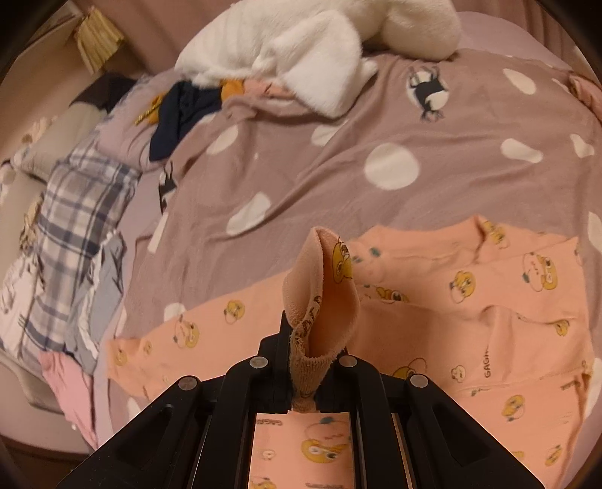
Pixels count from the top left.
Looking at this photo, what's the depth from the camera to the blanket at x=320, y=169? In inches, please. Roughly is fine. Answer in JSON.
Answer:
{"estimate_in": 10}
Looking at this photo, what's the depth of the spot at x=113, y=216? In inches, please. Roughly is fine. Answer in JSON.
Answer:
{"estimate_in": 19}
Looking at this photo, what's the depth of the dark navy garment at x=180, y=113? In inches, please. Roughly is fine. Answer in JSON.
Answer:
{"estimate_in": 15}
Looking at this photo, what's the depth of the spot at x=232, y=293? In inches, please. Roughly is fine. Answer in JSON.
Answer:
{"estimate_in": 10}
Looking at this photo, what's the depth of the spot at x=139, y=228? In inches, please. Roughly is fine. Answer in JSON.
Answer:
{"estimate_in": 17}
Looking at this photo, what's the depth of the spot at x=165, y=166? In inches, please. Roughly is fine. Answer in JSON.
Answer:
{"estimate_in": 14}
